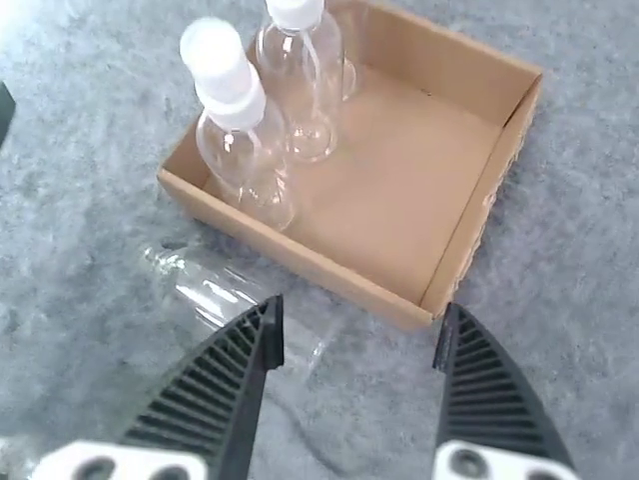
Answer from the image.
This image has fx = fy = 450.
Of the spot at column 313, row 254 and the spot at column 109, row 207, the more distant from the viewpoint is the spot at column 109, row 207.
The camera is separated from the spot at column 335, row 121 by 29.5 centimetres.
The vector from the spot at column 313, row 254 to the spot at column 235, row 231 has a length of 5.7 centimetres.
Weighing the spot at column 433, row 259 against the spot at column 467, row 430 for camera distance, the nearer is the spot at column 467, row 430.
From the lens, the spot at column 578, row 456 is about 23.7 centimetres away.
From the viewpoint of this photo, the spot at column 235, row 231 is 24.8 centimetres away.
The vector from the spot at column 433, row 259 to the spot at column 578, row 456 has a length of 12.8 centimetres.
